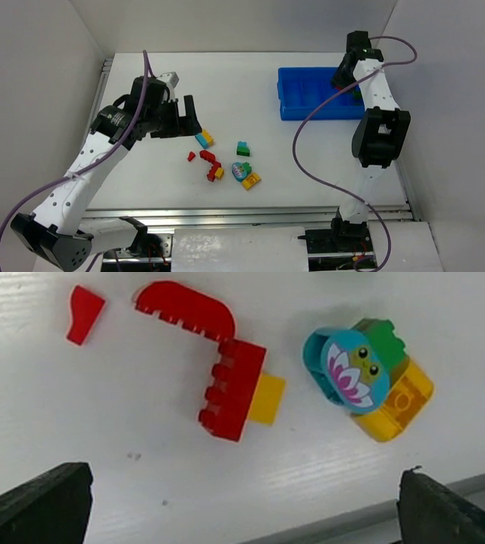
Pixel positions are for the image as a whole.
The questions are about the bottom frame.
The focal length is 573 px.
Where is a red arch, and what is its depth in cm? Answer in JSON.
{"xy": [184, 307], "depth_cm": 34.5}
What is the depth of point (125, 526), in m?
0.390
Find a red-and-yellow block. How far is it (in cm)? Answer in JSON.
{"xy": [235, 386], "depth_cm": 36.4}
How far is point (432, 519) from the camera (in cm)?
11.9
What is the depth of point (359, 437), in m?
0.437
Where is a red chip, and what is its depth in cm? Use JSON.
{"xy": [84, 312], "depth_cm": 34.1}
